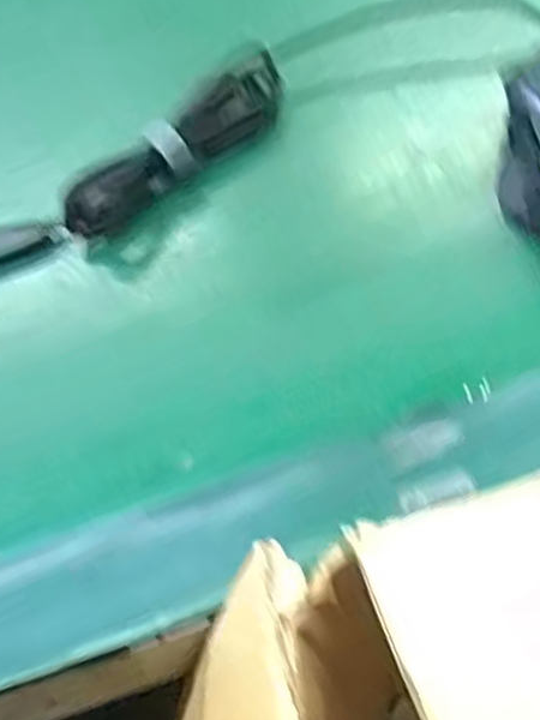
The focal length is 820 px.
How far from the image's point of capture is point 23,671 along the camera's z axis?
29.5cm

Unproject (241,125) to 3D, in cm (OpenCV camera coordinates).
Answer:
(-0.9, -10.3, 43.2)

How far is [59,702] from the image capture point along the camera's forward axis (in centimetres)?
32.5

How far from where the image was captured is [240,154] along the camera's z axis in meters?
0.430

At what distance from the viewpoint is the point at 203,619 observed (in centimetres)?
29.8

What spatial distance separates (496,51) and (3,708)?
369 millimetres

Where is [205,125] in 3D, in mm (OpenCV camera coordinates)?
(-25, -101, 427)

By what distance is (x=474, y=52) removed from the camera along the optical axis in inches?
17.01

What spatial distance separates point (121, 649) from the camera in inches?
11.72

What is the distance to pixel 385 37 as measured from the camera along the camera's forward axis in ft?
1.454

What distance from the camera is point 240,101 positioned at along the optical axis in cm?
43.1

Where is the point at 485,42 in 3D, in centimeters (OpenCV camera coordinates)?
(10.8, -14.7, 43.0)

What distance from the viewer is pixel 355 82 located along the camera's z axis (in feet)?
1.448
